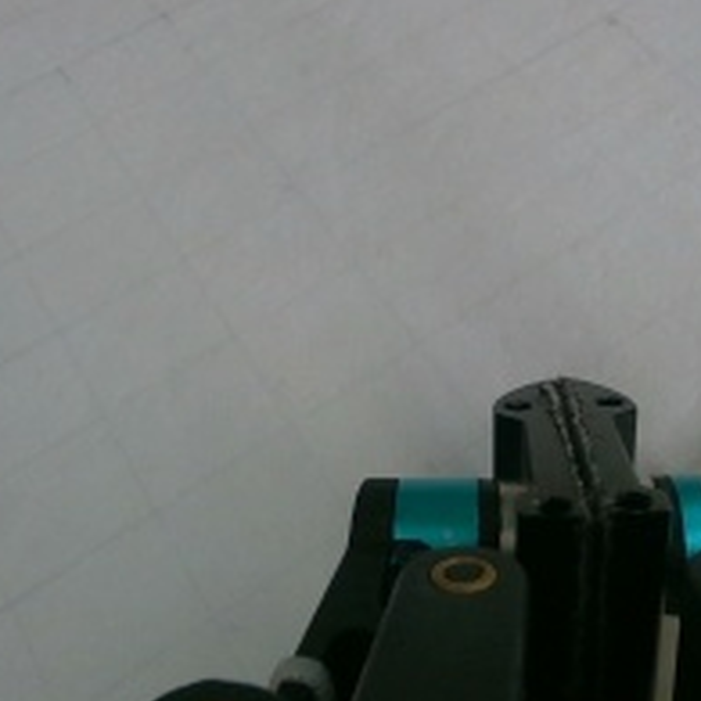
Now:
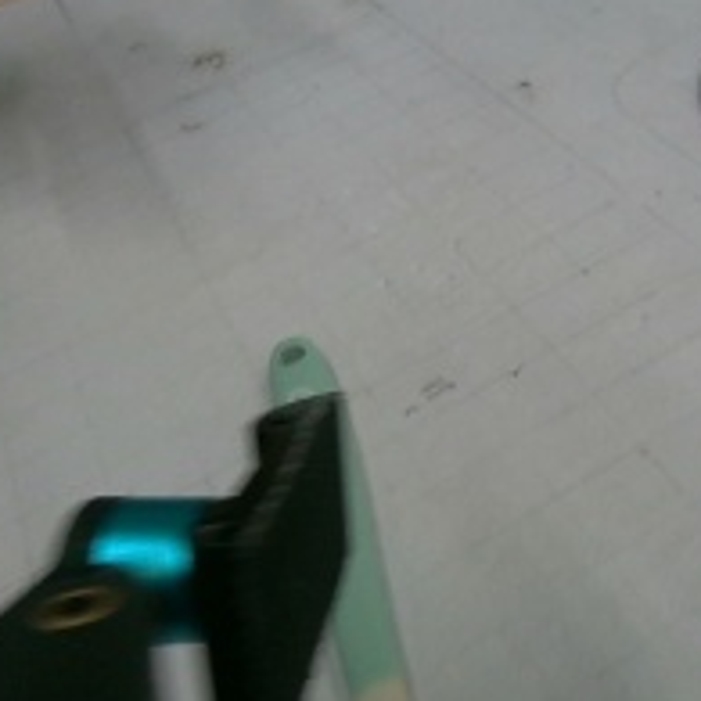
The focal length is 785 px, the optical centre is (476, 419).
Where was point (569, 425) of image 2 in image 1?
out of view
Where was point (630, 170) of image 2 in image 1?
out of view
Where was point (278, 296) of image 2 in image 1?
out of view
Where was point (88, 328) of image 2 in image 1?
out of view
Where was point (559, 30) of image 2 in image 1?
out of view
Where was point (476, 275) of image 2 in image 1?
out of view
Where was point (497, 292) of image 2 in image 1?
out of view
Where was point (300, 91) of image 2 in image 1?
out of view
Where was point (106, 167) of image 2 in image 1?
out of view
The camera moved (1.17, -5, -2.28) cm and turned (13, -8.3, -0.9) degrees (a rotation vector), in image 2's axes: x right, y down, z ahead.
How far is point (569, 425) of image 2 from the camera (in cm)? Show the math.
In image 1: out of view, so can't triangulate
Depth by eye ~ 18.9 cm
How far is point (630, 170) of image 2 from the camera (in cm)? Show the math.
In image 1: out of view, so can't triangulate
Depth by eye ~ 24.7 cm
